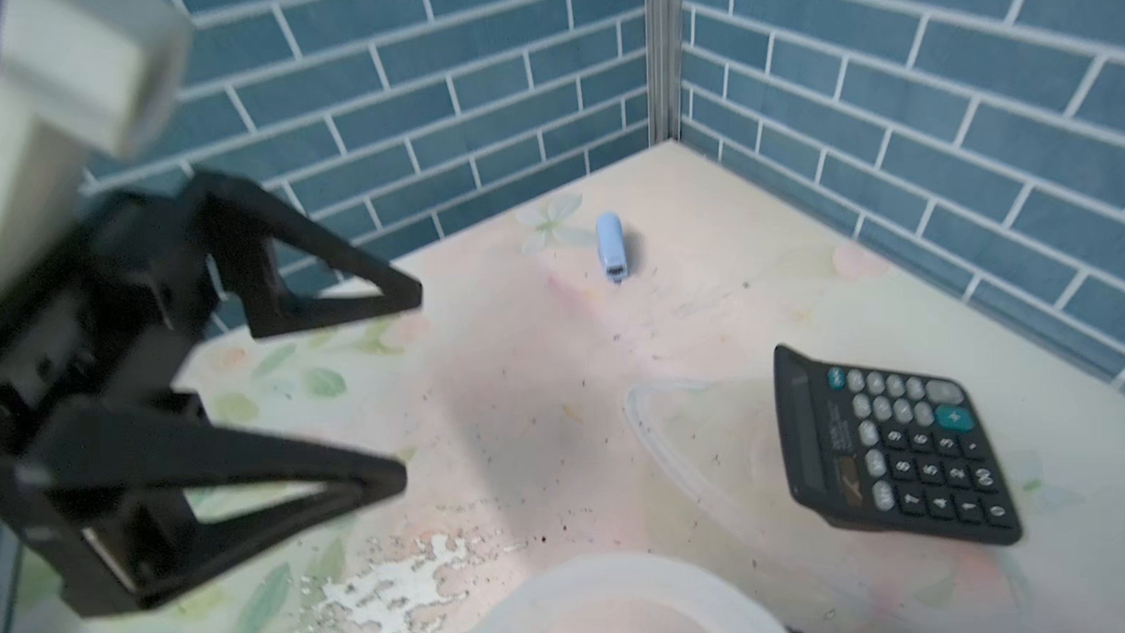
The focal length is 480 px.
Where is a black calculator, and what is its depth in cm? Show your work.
Location: (890, 461)
Edge pixels: (780, 432), (994, 456)
Size in pixels = √((994 - 780)² + (456 - 432)²) = 215 px
Real size ≈ 14.6 cm
Depth = focal length · real size / size in pixels = 480 · 14.6 / 215 = 32.6 cm
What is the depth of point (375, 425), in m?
0.382
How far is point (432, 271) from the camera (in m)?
0.499
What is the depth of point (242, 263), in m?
0.185
